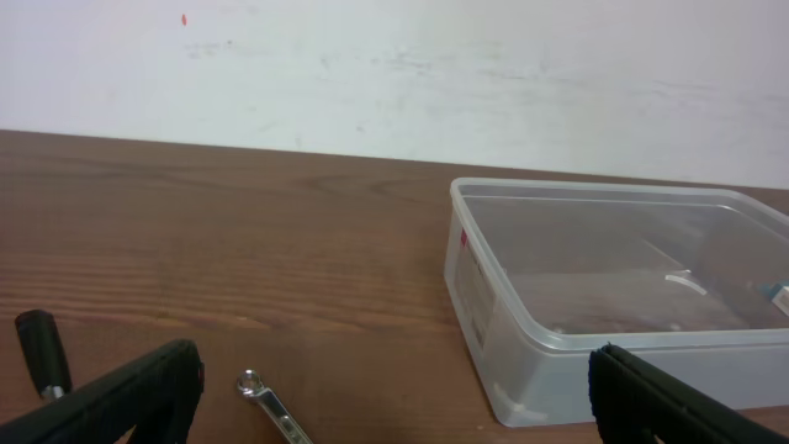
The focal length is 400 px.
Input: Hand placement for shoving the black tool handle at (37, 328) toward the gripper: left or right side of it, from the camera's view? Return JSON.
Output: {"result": "left"}
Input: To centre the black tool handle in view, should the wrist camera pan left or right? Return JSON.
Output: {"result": "left"}
